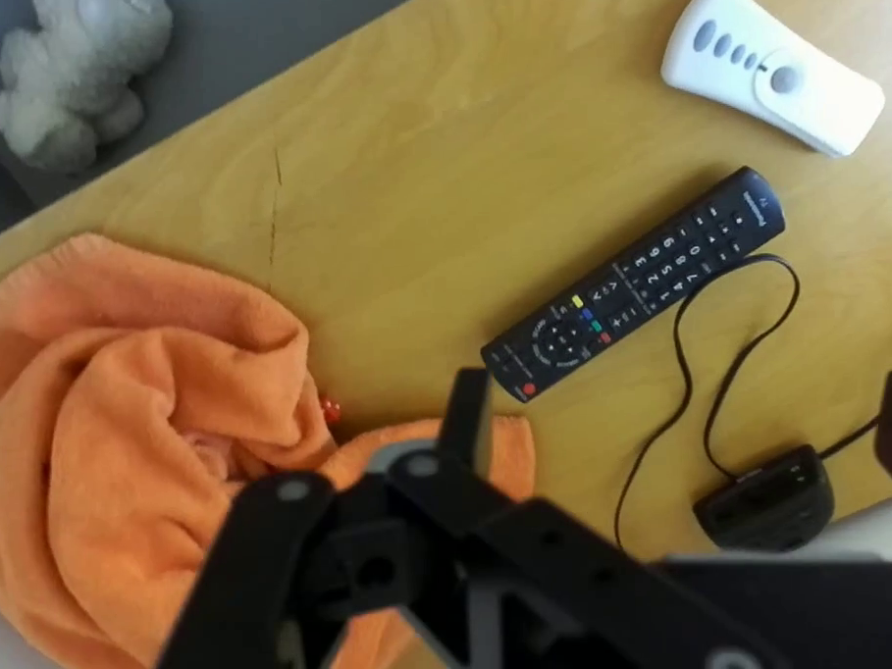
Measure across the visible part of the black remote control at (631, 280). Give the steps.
True size: about 4.8 cm
Edge pixels: (615, 257), (656, 315)
Apparent size = sqrt((656 - 615)^2 + (315 - 257)^2) = 71 px
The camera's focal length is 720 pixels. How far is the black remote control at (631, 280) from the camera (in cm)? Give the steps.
Depth = focal length * true size / apparent size = 720 * 4.8 / 71 = 48.7 cm
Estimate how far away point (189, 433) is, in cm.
44.0
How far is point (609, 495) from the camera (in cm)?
55.9
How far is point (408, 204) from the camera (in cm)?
45.2
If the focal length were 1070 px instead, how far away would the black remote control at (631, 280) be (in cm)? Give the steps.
Depth = focal length * true size / apparent size = 1070 * 4.8 / 71 = 72.3 cm
